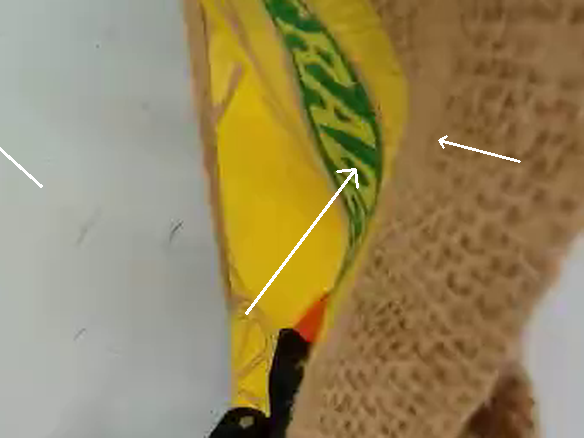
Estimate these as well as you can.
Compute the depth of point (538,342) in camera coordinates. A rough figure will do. 359 mm
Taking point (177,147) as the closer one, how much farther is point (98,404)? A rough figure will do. 87 mm
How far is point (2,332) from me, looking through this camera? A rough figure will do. 417 mm
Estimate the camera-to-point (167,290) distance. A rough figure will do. 385 mm
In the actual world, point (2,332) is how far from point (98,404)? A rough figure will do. 115 mm
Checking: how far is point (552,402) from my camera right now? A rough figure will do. 376 mm
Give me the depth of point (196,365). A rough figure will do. 405 mm
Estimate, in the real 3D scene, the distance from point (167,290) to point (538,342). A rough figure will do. 353 mm
